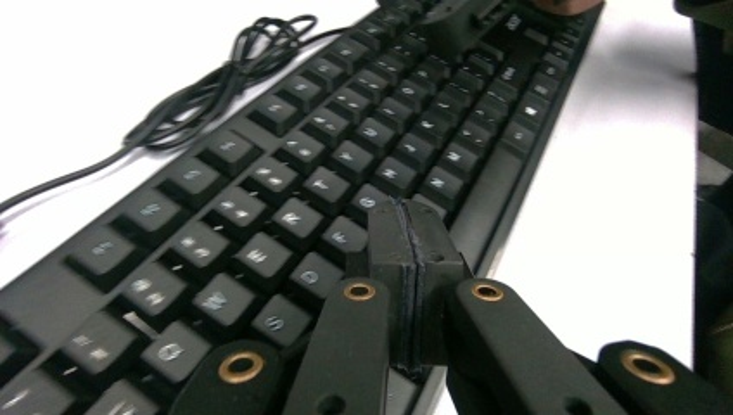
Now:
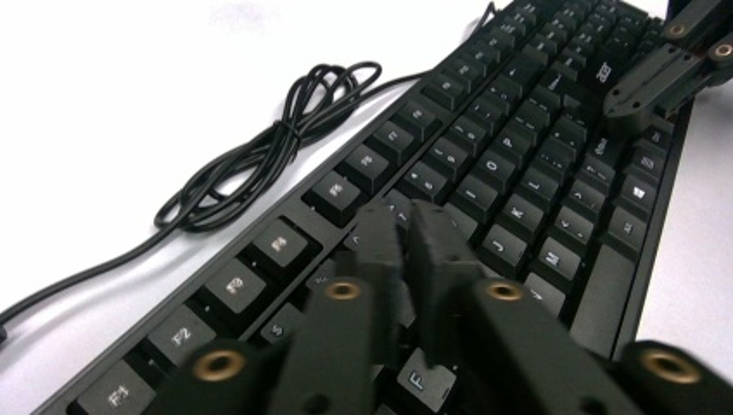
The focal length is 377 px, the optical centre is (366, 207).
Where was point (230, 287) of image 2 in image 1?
[189, 177]
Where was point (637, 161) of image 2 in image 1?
[532, 89]
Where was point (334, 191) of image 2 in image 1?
[274, 108]
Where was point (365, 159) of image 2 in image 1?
[300, 86]
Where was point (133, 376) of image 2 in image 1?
[113, 238]
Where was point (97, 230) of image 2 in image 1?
[70, 152]
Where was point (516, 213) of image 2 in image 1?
[426, 125]
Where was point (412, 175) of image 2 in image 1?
[340, 98]
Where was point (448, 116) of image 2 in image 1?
[373, 54]
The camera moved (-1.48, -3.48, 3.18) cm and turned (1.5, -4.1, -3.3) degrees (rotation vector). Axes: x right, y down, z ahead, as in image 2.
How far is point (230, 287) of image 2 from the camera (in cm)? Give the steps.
Match in image 1: (189, 177)
Lens distortion: small
Without the rotation = (189, 177) rotated by (-1.5, 4.1, 3.3) degrees = (223, 179)
Shift in y = 179 - 287 = -108 px
Pixels from centre = 179 - 207 = -28 px
Depth = (focal length * move down - pixels from centre * move ahead) / shift = (377 * (-3.48) - (-28) * 3.18) / (-108) = (-1311.96 - (-89.04)) / (-108) = -1222.92 / (-108) = 11.3 cm
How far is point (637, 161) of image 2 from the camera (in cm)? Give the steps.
Match in image 1: (532, 89)
Lens distortion: small
Without the rotation = (532, 89) rotated by (-1.5, 4.1, 3.3) degrees = (570, 107)
Shift in x = 570 - 637 = -67 px
Pixels from centre = 570 - 366 = 204 px
Depth = (focal length * move right - pixels from centre * move ahead) / shift = (377 * (-1.48) - 204 * 3.18) / (-67) = (-557.96 - 648.72) / (-67) = -1206.68 / (-67) = 18.0 cm
